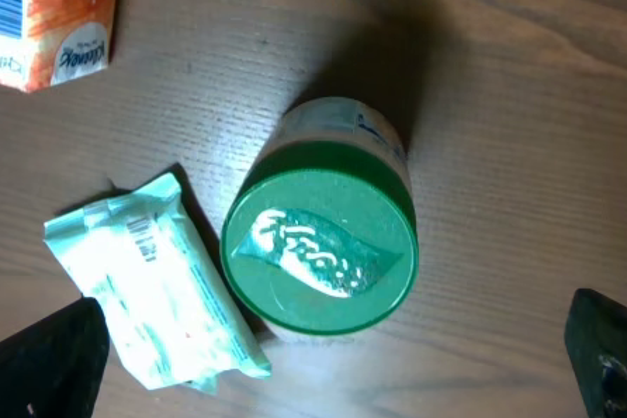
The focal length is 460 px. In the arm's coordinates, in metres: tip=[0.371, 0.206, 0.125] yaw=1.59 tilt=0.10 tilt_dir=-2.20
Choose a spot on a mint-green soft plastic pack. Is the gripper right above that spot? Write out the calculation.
Mint-green soft plastic pack: at (124, 244)
Spot straight below the gripper: (342, 216)
Offset right in the picture ~ -0.117 m
Offset up in the picture ~ -0.056 m
Picture right, in the arm's axes = (cos(yaw), sin(yaw)) = (cos(1.59), sin(1.59)) = (-0.019, 1.000)
Picture up, in the arm's axes = (-sin(yaw), cos(yaw)) = (-1.000, -0.019)
Move = offset right * picture right + offset up * picture up = -0.117 * (-0.019, 1.000) + (-0.056) * (-1.000, -0.019) = (0.058, -0.116) m
Target = tip + move = (0.371, 0.206) + (0.058, -0.116) = (0.429, 0.090) m
Distance to move = sqrt(0.058**2 + (-0.116)**2) = 0.130 m
Lined up (within 0.02 m)? 0.130 >= 0.02, so no
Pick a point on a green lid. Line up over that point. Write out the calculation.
Green lid: at (321, 251)
Spot straight below the gripper: (342, 216)
Offset right in the picture ~ -0.007 m
Offset up in the picture ~ -0.013 m
Picture right, in the arm's axes = (cos(yaw), sin(yaw)) = (cos(1.59), sin(1.59)) = (-0.019, 1.000)
Picture up, in the arm's axes = (-sin(yaw), cos(yaw)) = (-1.000, -0.019)
Move = offset right * picture right + offset up * picture up = -0.007 * (-0.019, 1.000) + (-0.013) * (-1.000, -0.019) = (0.013, -0.007) m
Target = tip + move = (0.371, 0.206) + (0.013, -0.007) = (0.384, 0.199) m
Distance to move = sqrt(0.013**2 + (-0.007)**2) = 0.015 m
Already lined up (within 0.02 m)? 0.015 < 0.02, so yes
